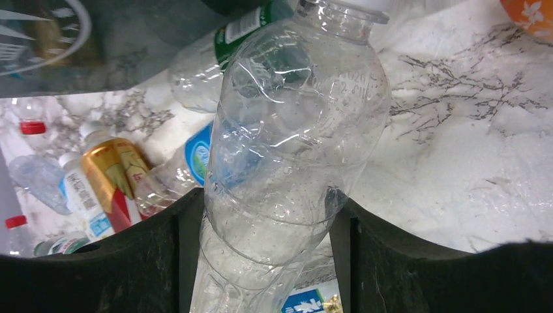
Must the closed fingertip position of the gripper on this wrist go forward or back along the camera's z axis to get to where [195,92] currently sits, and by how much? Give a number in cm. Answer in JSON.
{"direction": "forward", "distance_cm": 9.5}

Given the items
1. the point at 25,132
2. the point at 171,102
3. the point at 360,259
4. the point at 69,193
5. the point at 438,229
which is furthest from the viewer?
the point at 25,132

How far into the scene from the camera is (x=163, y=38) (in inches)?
9.46

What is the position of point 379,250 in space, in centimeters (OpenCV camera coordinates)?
(2.6, 2.3, 7.1)

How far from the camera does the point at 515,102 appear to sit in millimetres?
188

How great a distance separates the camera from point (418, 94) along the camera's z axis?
0.215 metres

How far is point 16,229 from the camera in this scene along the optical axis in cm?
57.5

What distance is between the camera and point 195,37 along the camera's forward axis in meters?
0.265

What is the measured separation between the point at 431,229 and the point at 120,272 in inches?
9.14

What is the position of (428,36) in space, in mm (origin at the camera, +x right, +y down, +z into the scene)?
(109, -89, 204)

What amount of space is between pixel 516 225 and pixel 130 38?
0.319 m

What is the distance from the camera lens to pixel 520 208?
0.198 meters

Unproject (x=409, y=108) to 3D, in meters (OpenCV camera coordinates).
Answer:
(0.102, -0.039, 0.220)

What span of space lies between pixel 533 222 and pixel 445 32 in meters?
0.147

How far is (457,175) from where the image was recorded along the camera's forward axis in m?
0.213

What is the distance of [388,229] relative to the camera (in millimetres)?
90

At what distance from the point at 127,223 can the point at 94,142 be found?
116 mm

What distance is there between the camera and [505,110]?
0.192 metres

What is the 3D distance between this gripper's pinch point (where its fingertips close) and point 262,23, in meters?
0.124

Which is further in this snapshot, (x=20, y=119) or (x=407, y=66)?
(x=20, y=119)

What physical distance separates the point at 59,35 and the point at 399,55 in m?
0.235

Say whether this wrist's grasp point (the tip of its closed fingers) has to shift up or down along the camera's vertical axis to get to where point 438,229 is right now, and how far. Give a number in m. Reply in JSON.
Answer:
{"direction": "down", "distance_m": 0.039}

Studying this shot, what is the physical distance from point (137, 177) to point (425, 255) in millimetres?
346

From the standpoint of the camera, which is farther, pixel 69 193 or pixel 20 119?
pixel 20 119

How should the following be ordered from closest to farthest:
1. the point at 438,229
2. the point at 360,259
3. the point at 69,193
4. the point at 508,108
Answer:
the point at 360,259 → the point at 508,108 → the point at 438,229 → the point at 69,193

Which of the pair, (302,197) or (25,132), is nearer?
(302,197)

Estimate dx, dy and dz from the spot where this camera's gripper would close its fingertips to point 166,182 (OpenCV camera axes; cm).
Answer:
(-10.8, 0.7, 13.9)
